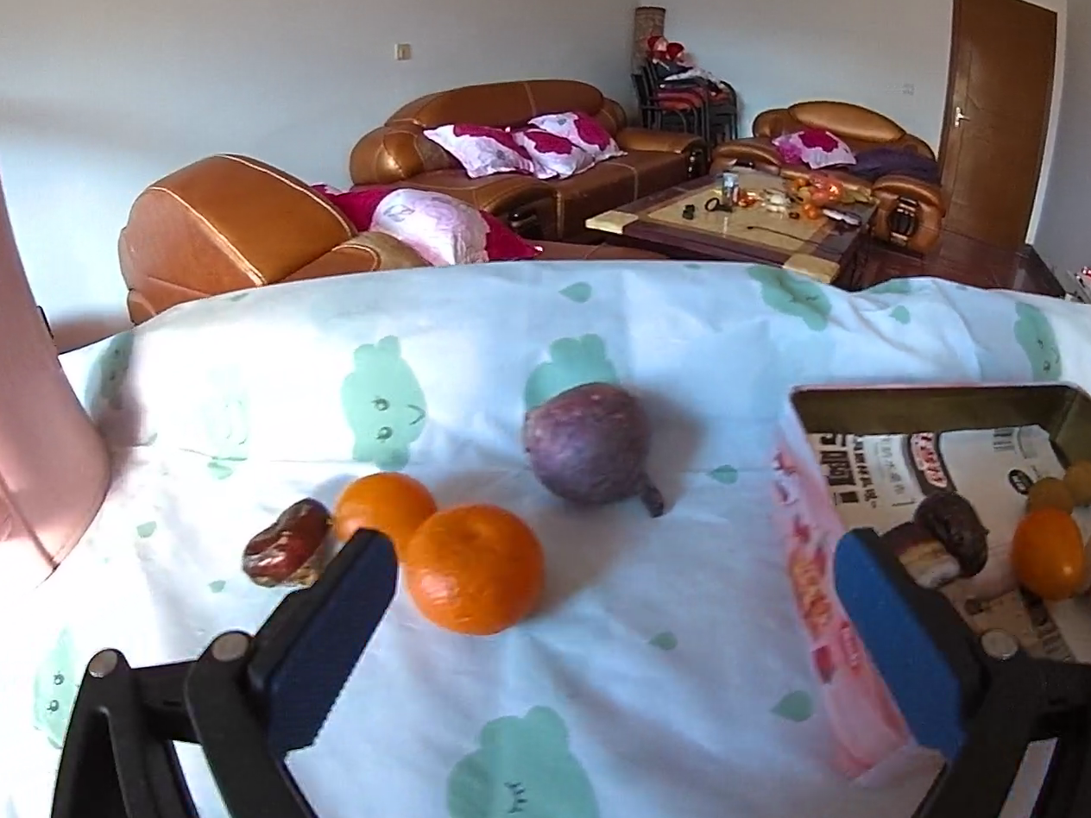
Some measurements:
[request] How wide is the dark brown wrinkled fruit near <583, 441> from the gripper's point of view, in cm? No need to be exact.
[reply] Around 5 cm.
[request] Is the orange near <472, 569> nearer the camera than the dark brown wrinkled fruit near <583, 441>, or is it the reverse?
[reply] The orange.
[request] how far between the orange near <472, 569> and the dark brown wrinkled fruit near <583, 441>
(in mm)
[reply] Around 65 mm.
